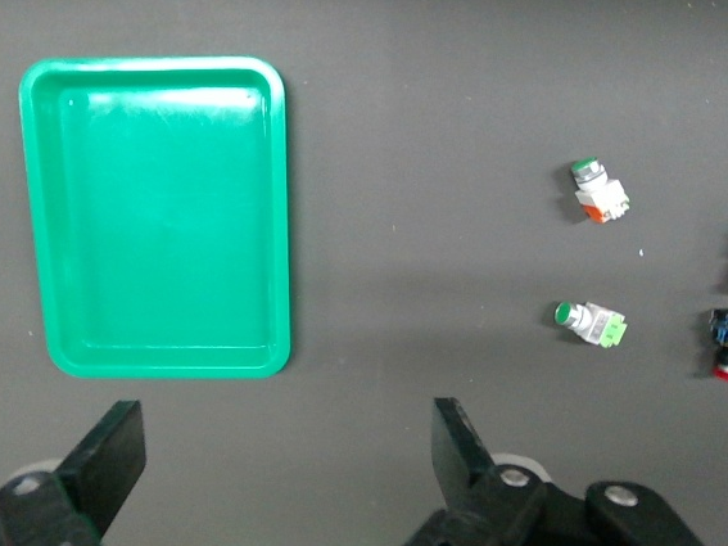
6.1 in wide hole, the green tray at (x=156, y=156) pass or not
Nope
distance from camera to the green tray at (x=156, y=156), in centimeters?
Looks like 52.3 cm.
